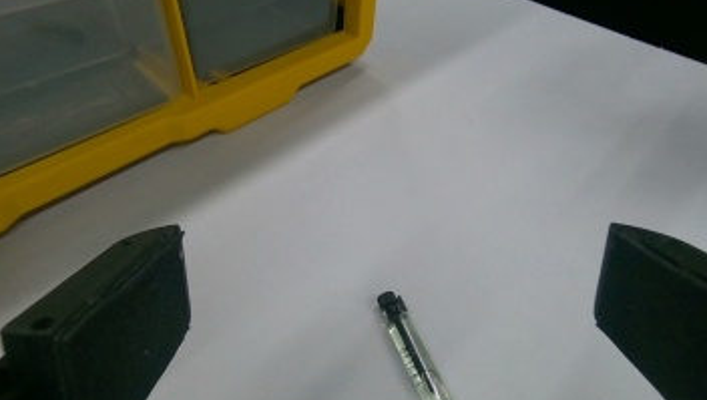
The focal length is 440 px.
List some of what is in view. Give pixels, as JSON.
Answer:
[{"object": "small clear glass vial", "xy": [416, 354]}]

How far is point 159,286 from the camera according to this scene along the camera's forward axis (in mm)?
76

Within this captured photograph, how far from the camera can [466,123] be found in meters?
0.281

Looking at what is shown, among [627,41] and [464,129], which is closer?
[464,129]

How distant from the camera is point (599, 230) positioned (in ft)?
0.747

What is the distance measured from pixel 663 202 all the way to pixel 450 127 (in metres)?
0.126

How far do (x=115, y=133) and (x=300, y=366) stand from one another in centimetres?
14.5

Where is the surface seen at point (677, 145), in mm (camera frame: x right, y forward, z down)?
(207, 281, -35)

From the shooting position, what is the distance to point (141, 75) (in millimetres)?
215

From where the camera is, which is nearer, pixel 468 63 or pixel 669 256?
pixel 669 256

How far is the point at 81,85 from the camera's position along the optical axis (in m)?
0.196

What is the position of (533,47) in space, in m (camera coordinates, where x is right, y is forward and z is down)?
(0.145, 0.358, -0.123)

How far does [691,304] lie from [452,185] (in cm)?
18.0

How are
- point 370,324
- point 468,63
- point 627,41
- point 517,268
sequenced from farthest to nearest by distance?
1. point 627,41
2. point 468,63
3. point 517,268
4. point 370,324

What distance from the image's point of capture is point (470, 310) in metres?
0.189

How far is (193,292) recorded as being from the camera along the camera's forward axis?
184mm

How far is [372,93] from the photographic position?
11.66 inches

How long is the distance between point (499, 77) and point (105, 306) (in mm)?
314
